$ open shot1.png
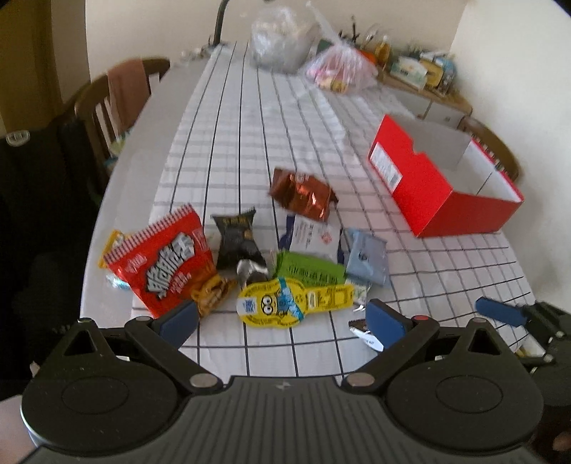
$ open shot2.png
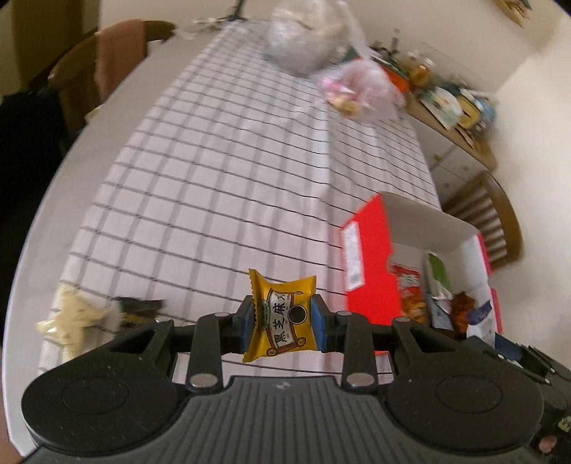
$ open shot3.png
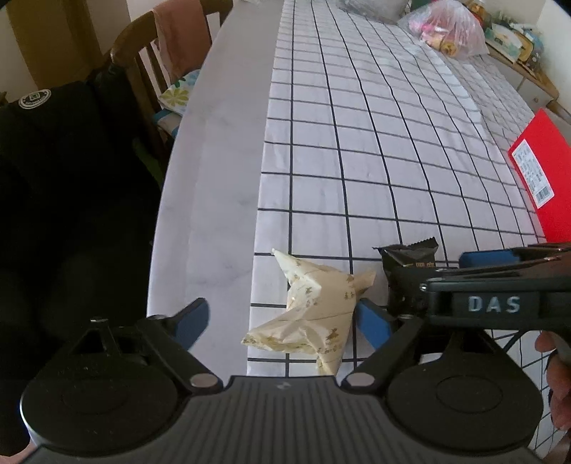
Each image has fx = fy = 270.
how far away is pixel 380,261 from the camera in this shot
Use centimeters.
Approximately 20.1 cm.
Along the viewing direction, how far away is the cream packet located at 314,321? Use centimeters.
Approximately 13.7 cm.
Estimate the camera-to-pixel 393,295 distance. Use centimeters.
Approximately 17.5 cm.
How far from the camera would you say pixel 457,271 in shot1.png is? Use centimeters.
Approximately 35.6 cm.
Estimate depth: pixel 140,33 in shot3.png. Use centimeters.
Approximately 40.3 cm.
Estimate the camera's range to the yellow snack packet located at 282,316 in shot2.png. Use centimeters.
Approximately 13.8 cm.
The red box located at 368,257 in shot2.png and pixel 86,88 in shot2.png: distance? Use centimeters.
Approximately 82.9 cm.
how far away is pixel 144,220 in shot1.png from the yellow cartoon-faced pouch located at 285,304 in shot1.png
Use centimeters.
Approximately 21.3 cm.
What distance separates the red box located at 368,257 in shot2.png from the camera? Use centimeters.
Approximately 34.1 cm.
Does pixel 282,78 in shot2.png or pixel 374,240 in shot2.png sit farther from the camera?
Pixel 282,78 in shot2.png.
